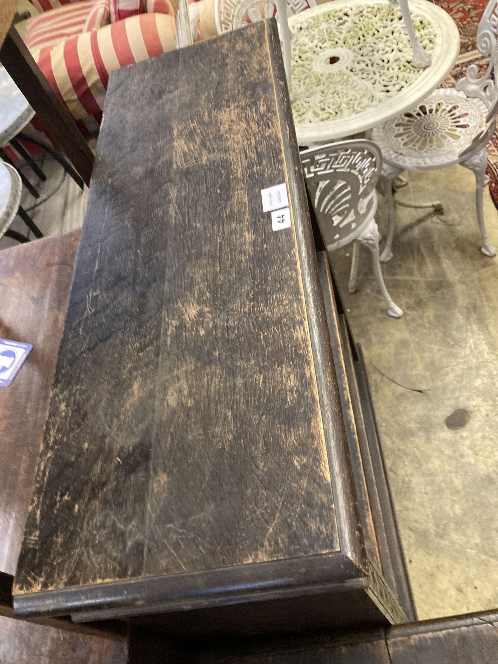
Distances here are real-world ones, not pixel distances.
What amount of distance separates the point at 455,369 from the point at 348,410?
2.80 ft

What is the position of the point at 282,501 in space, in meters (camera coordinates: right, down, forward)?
(0.04, 0.19, 0.52)

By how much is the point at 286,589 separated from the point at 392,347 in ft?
4.69

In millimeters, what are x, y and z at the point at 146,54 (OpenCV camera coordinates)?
(-542, -1471, 2498)

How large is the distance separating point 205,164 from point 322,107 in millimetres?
976

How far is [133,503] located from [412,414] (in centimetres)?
130

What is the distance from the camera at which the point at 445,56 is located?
5.13 feet

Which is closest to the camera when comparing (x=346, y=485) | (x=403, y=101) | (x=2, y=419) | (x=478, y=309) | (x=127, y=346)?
(x=346, y=485)

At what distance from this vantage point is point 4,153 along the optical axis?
304 cm

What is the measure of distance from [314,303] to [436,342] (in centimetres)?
127

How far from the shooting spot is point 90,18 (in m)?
2.82

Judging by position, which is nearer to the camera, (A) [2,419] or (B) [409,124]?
(A) [2,419]

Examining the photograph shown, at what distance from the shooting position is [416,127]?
1809 mm

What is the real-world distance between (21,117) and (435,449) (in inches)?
87.1

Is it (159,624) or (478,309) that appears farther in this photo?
(478,309)

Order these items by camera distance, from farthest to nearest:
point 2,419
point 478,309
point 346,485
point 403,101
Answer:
1. point 478,309
2. point 403,101
3. point 2,419
4. point 346,485

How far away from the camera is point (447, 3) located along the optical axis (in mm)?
2748

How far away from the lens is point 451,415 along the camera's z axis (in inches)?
63.2

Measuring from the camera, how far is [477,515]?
142cm

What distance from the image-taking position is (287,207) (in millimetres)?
745

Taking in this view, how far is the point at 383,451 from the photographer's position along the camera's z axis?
160 centimetres

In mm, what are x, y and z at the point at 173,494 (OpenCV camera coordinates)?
(-90, 194, 561)
